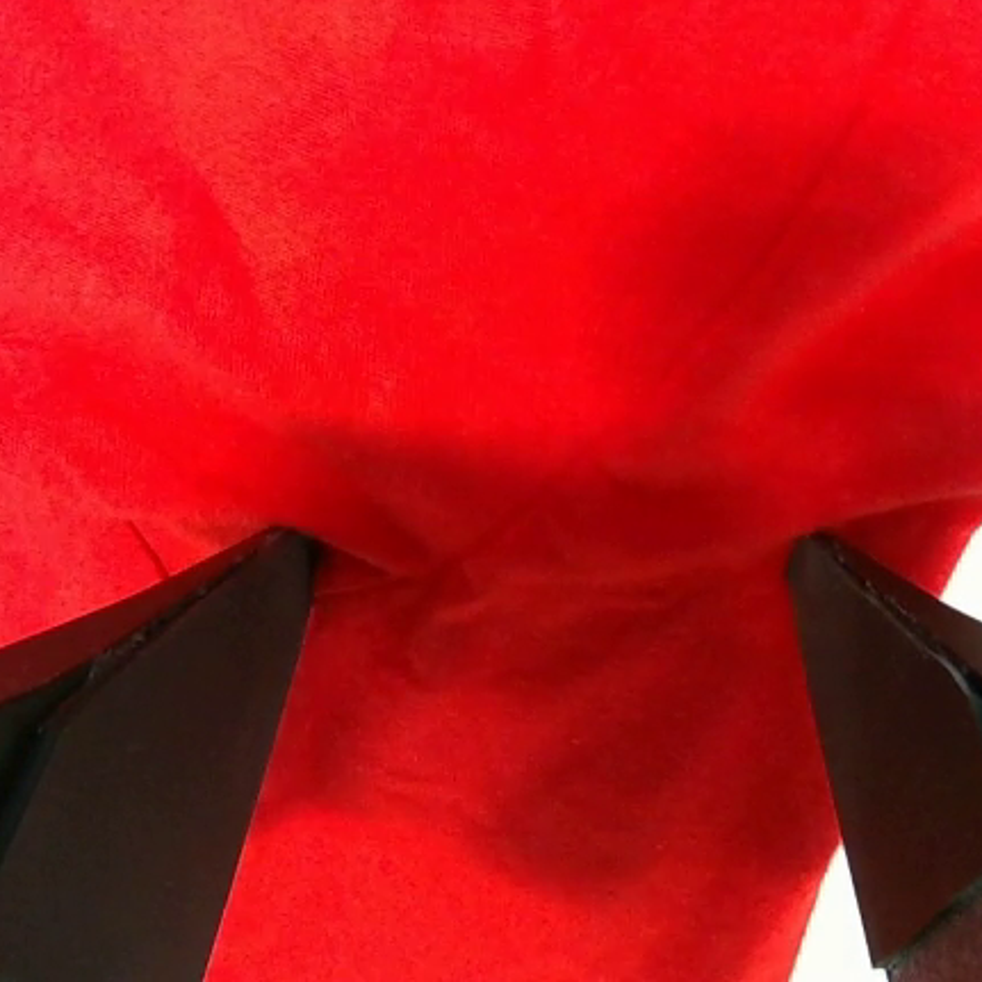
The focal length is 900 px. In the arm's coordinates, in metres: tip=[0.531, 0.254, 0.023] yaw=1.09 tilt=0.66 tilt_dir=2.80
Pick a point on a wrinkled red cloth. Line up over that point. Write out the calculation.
Wrinkled red cloth: pixel (543, 231)
Where the gripper would land: (550, 548)
Offset right in the image ≈ 0.002 m
Offset up in the image ≈ 0.051 m
Image right, in the arm's axes = (cos(yaw), sin(yaw)) = (cos(1.09), sin(1.09)) = (0.462, 0.887)
Image up, in the arm's axes = (-sin(yaw), cos(yaw)) = (-0.887, 0.462)
Move = offset right · image right + offset up · image up = 0.002 · (0.462, 0.887) + 0.051 · (-0.887, 0.462) = (-0.044, 0.025) m
New position = tip + move = (0.531, 0.254) + (-0.044, 0.025) = (0.487, 0.279) m
Length of the move = √((-0.044)² + 0.025²) = 0.051 m
Lined up already (within 0.02 m)? 0.051 ≥ 0.02, so no
